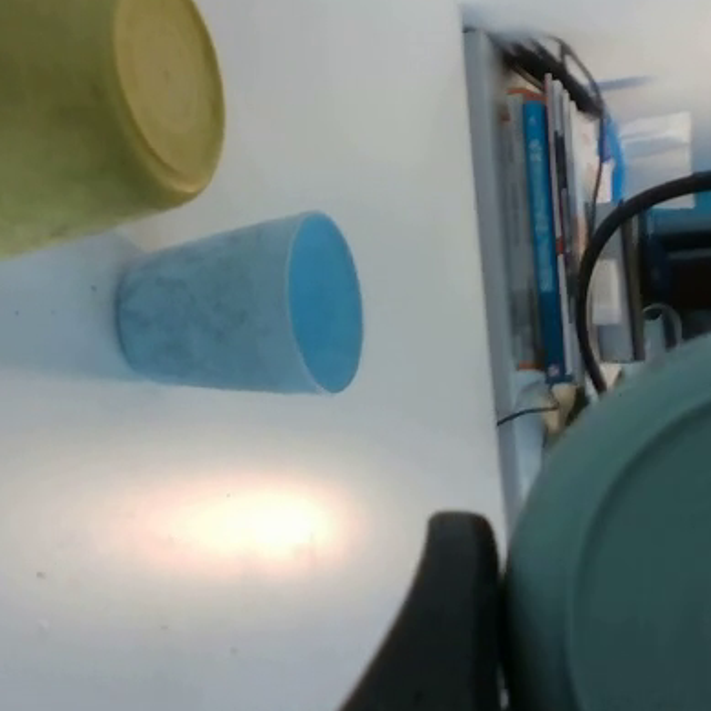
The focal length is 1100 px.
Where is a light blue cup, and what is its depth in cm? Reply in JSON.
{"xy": [253, 307], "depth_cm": 43.4}
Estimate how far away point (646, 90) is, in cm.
133.8
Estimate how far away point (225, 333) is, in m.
0.442
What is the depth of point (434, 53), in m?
0.949
